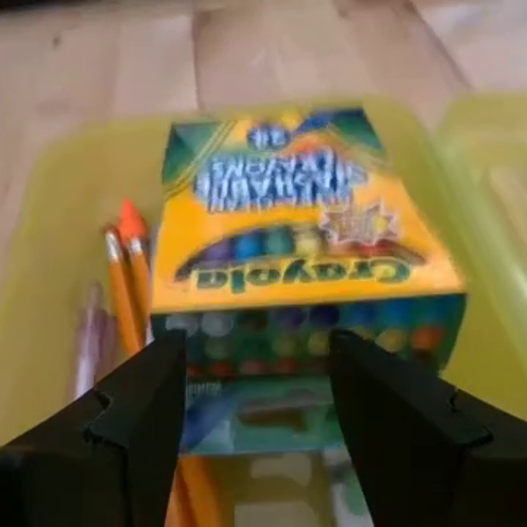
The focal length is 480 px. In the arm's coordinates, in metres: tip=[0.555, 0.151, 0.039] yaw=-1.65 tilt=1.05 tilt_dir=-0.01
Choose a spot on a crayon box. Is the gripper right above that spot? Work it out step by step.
Crayon box: at (302, 253)
Spot straight below the gripper: (267, 359)
Error right in the picture ≈ 0.010 m
Error up in the picture ≈ 0.022 m
Picture right, in the arm's axes = (cos(yaw), sin(yaw)) = (cos(-1.65), sin(-1.65)) = (-0.079, -0.997)
Picture up, in the arm's axes = (-sin(yaw), cos(yaw)) = (0.997, -0.079)
Move = error right × picture right + error up × picture up = 0.010 × (-0.079, -0.997) + 0.022 × (0.997, -0.079) = (0.021, -0.012) m
New position = tip + move = (0.555, 0.151) + (0.021, -0.012) = (0.576, 0.139) m
Distance to move = √(0.021² + (-0.012)²) = 0.024 m
Lined up (within 0.02 m)? 0.024 ≥ 0.02, so no
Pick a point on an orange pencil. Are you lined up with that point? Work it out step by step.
Orange pencil: at (123, 297)
Spot straight below the gripper: (267, 359)
Error right in the picture ≈ -0.046 m
Error up in the picture ≈ 0.037 m
Picture right, in the arm's axes = (cos(yaw), sin(yaw)) = (cos(-1.65), sin(-1.65)) = (-0.079, -0.997)
Picture up, in the arm's axes = (-sin(yaw), cos(yaw)) = (0.997, -0.079)
Move = error right × picture right + error up × picture up = -0.046 × (-0.079, -0.997) + 0.037 × (0.997, -0.079) = (0.041, 0.043) m
New position = tip + move = (0.555, 0.151) + (0.041, 0.043) = (0.596, 0.194) m
Distance to move = √(0.041² + 0.043²) = 0.059 m
Lined up (within 0.02 m)? 0.059 ≥ 0.02, so no
